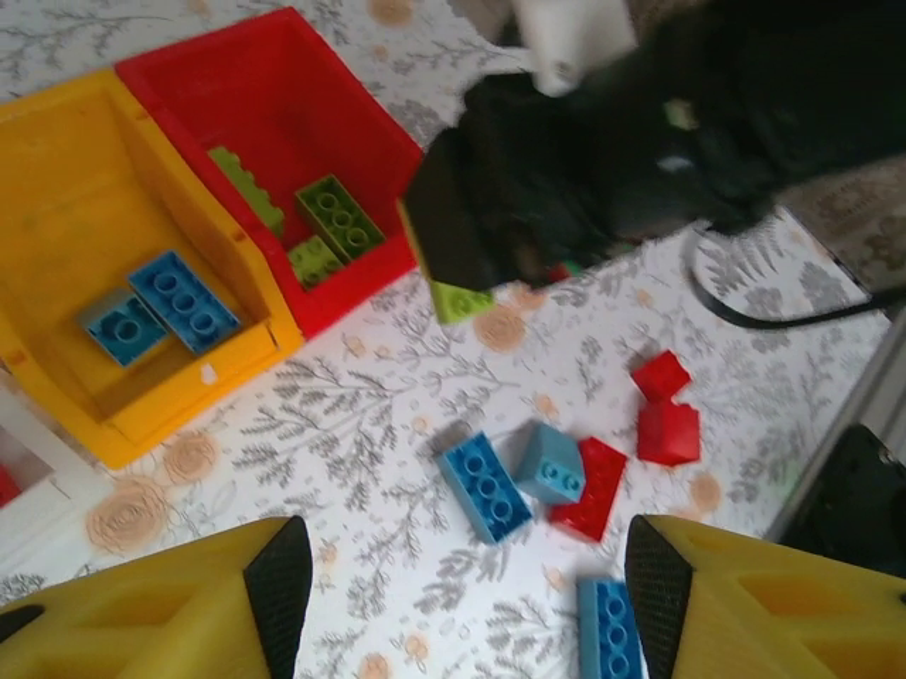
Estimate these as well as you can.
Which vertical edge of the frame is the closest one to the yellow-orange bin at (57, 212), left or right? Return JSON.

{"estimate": "left"}

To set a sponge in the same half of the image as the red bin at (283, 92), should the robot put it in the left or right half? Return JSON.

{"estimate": "left"}

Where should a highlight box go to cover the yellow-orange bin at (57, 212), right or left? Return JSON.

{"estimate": "left"}

